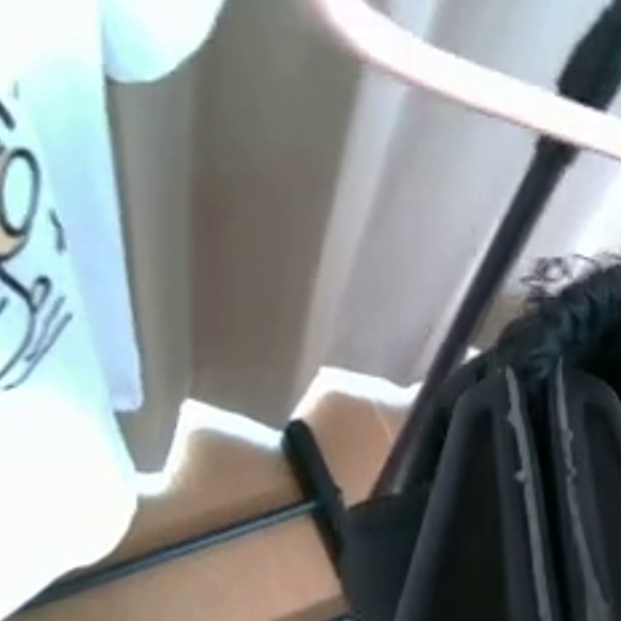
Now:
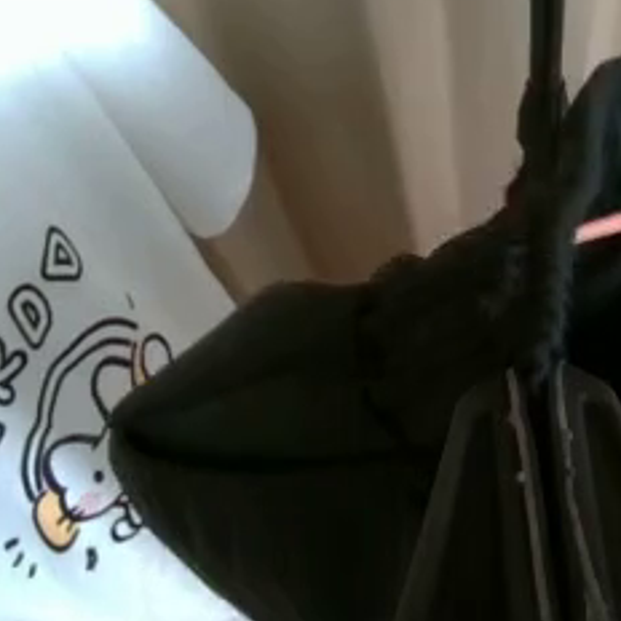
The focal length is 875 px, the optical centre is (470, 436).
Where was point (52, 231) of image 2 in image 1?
out of view
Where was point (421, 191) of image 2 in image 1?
[356, 167]
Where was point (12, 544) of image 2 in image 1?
out of view
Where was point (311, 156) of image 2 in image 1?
[256, 71]
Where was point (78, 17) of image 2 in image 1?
out of view
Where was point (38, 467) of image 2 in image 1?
out of view
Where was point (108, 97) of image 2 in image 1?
out of view
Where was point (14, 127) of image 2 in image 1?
out of view
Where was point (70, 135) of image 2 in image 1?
out of view
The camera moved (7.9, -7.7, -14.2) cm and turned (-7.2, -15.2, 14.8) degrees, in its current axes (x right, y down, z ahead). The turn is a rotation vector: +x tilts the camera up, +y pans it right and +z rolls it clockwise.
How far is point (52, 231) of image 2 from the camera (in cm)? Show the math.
Same point in image 1: out of view, so can't triangulate
Estimated depth ≈ 48.0 cm
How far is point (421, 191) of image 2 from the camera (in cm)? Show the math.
Same point in image 1: (356, 167)
Lens distortion: small
With the camera's turn undone = (356, 167) rotated by (7.2, 15.2, -14.8) degrees = (505, 55)
Parallax in y = 55 - 191 = -136 px
Pixels from centre = 55 - 436 = -381 px
Depth = (focal length * move down - pixels from centre * move ahead) / parallax = (875 * (-7.7) - (-381) * (-14.2)) / (-136) = (-6737.5 - 5410.2) / (-136) = -12147.7 / (-136) = 89.3 cm
